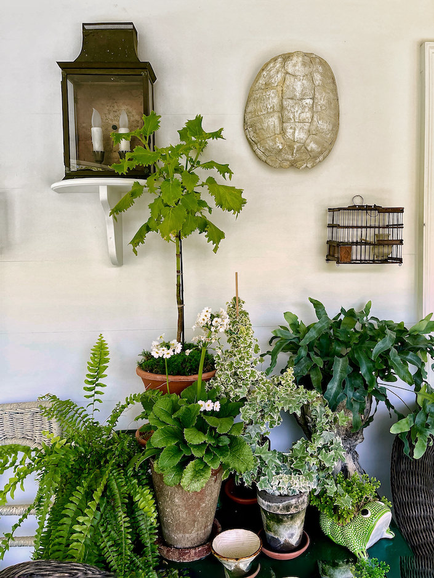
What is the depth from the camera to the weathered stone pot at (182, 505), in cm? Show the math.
Edges: (221, 467), (166, 544)
True size across the view ~ 26.4 cm
Size in the image = sqrt((221 - 166)**2 + (544 - 467)**2) = 95 px
Focal length ~ 440 px
Distance from the camera = focal length * true size / size in the image = 440 * 26.4 / 95 = 122.3 cm
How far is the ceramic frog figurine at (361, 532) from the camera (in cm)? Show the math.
Edges: (321, 529), (391, 513)
True size across the view ~ 21.1 cm
Size in the image = sqrt((391 - 321)**2 + (529 - 513)**2) = 72 px
Distance from the camera = focal length * true size / size in the image = 440 * 21.1 / 72 = 128.9 cm
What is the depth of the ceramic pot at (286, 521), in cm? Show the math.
Edges: (283, 495), (283, 551)
True size across the view ~ 16.1 cm
Size in the image = 551 - 495 = 56 px
Distance from the camera = focal length * true size / size in the image = 440 * 16.1 / 56 = 126.5 cm
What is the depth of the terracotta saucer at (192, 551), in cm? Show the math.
Edges: (158, 551), (221, 529)
True size across the view ~ 18.9 cm
Size in the image = sqrt((221 - 158)**2 + (551 - 529)**2) = 67 px
Distance from the camera = focal length * true size / size in the image = 440 * 18.9 / 67 = 124.1 cm
